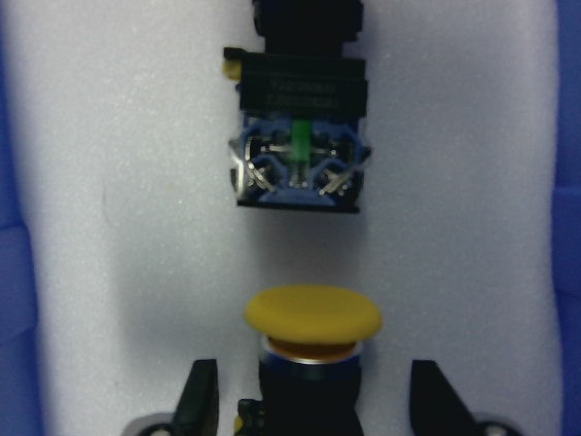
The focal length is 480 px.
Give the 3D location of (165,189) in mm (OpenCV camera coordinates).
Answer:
(-40, -9, 151)

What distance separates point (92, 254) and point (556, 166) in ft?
0.497

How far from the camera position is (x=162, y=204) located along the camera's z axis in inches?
5.97

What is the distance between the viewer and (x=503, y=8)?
0.148m

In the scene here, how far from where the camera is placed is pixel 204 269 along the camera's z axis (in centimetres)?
15.4

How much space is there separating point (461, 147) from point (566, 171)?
0.106 ft

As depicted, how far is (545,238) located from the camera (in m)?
0.156

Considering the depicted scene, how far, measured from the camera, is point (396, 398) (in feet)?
0.526

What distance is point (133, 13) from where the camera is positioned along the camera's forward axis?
0.146 metres

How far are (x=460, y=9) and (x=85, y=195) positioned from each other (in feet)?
0.430

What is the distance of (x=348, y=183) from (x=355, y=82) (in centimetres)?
2.6

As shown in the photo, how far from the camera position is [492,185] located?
15.4 centimetres

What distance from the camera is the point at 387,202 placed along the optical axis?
6.06 inches

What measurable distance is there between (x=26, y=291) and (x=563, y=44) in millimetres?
183

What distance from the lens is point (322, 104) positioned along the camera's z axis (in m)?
0.120

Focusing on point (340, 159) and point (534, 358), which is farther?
point (534, 358)

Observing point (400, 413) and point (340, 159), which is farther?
point (400, 413)

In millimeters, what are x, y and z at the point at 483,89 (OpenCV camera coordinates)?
(61, -40, 151)

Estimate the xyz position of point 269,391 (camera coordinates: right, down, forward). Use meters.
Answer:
(-0.006, 0.049, 0.135)

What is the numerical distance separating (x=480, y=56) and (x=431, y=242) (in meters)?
0.061
